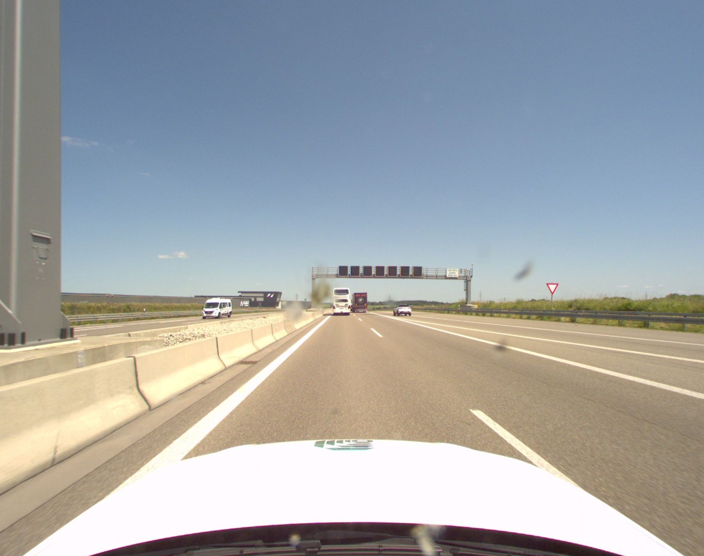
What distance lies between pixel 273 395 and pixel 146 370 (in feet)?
6.70

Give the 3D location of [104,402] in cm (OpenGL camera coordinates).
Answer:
(-317, -157, -441)

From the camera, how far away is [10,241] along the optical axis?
440 centimetres

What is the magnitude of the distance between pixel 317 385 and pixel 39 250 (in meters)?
4.71

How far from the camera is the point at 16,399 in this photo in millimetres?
3254

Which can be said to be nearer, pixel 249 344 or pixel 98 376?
pixel 98 376

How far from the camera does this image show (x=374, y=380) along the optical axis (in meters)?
7.03

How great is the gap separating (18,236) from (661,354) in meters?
13.9

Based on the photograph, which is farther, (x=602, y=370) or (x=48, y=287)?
(x=602, y=370)

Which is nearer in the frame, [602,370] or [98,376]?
[98,376]

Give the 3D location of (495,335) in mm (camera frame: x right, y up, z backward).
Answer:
(6436, -2610, -16409)

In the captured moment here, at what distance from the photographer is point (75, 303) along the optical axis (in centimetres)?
3394

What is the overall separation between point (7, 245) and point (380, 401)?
541cm

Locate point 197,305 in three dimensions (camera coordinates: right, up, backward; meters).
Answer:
(-26.95, -4.82, -61.48)

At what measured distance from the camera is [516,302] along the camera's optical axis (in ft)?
137

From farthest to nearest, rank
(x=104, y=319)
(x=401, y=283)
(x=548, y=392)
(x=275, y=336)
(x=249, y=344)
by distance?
(x=401, y=283) → (x=104, y=319) → (x=275, y=336) → (x=249, y=344) → (x=548, y=392)

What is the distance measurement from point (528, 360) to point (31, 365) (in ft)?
32.1

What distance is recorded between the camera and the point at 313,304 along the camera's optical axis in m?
54.3

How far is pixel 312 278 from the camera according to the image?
54579mm

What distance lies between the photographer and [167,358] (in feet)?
20.3

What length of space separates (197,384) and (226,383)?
551 mm

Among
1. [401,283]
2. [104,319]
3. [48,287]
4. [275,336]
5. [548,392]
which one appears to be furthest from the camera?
[401,283]

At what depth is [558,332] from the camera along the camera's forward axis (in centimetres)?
1765
